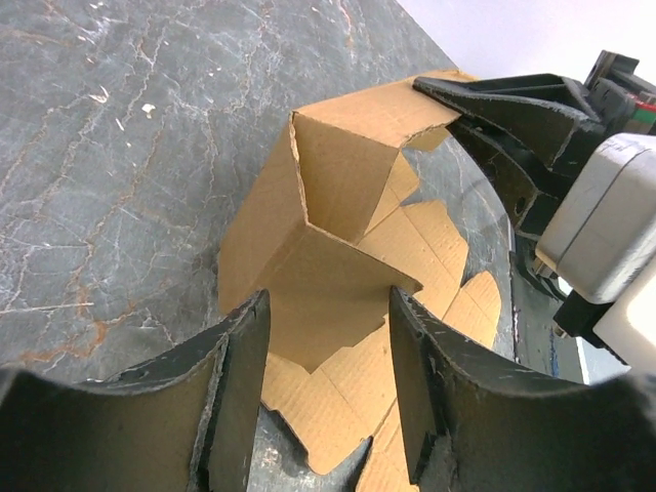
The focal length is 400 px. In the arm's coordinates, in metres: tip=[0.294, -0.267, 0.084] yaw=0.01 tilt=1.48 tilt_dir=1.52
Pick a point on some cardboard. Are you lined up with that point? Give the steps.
Cardboard: at (322, 233)
Spot straight below the gripper: (308, 312)
Offset right in the picture ≈ -0.018 m, after correcting for the viewing angle (in raw pixels, the point is right of the landing spot)
Offset up in the picture ≈ 0.009 m
Picture right, in the arm's axes = (cos(yaw), sin(yaw)) = (cos(0.01), sin(0.01)) = (1.000, 0.010)
Picture up, in the arm's axes = (-sin(yaw), cos(yaw)) = (-0.010, 1.000)
Move = offset right × picture right + offset up × picture up = -0.018 × (1.000, 0.010) + 0.009 × (-0.010, 1.000) = (-0.018, 0.009) m
New position = tip + move = (0.294, -0.267) + (-0.018, 0.009) = (0.276, -0.258) m
Distance to move = √((-0.018)² + 0.009²) = 0.02012 m
Lined up (within 0.02 m)? 0.02012 ≥ 0.02, so no
